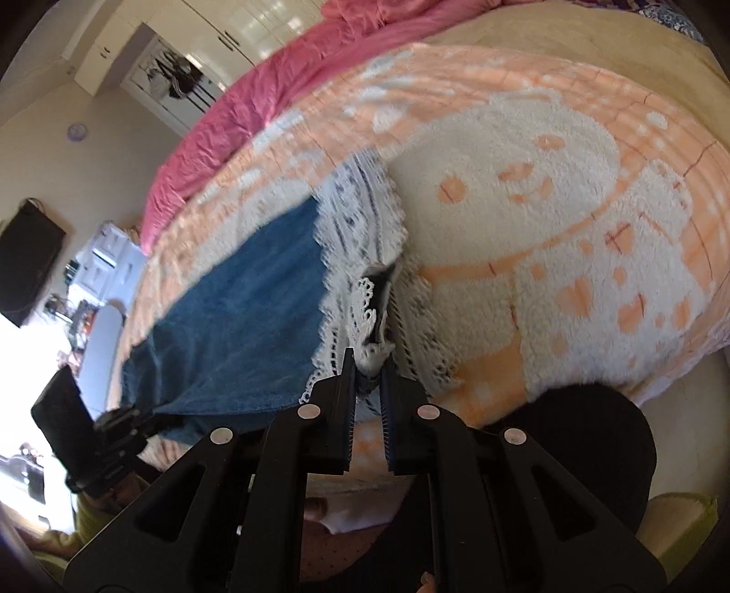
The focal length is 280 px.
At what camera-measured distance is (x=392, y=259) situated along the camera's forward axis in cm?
15.3

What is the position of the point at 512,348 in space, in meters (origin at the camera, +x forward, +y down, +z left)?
(0.120, 0.028, -0.071)

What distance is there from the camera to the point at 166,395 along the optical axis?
0.258 metres

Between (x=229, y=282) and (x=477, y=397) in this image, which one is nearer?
(x=477, y=397)

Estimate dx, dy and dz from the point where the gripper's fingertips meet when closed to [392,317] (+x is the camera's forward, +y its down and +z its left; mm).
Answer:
(13, -23, -13)

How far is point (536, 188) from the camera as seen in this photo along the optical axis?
0.145 m

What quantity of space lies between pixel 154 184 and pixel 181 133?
8.877 ft

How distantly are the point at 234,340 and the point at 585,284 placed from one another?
25.8 centimetres

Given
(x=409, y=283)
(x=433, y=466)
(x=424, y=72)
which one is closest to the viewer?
(x=433, y=466)

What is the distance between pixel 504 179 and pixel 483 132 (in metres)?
0.073

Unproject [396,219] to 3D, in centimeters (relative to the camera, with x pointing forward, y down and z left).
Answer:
(17.2, -4.5, -2.0)

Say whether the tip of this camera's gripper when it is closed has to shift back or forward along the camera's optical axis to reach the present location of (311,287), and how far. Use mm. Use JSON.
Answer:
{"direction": "forward", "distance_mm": 70}

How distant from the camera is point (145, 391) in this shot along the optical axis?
11.43 inches

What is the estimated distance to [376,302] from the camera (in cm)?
12.4

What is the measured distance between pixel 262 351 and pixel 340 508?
1.834 ft

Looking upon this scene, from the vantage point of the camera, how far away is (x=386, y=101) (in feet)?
1.099

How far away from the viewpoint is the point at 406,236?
16.1 cm

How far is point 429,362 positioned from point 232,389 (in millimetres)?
158

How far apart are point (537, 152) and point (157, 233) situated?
123.5cm

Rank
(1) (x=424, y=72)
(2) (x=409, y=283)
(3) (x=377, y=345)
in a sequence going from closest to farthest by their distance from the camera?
(3) (x=377, y=345) → (2) (x=409, y=283) → (1) (x=424, y=72)

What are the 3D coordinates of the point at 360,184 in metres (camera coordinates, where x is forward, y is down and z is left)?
(0.205, -0.081, 0.003)

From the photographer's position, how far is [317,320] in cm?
18.2

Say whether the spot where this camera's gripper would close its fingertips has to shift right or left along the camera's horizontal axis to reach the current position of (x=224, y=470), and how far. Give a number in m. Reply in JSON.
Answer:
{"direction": "left", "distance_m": 0.036}

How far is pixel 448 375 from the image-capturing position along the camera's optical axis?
13.0 cm

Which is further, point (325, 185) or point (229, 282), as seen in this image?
point (229, 282)

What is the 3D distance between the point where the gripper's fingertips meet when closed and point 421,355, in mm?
28
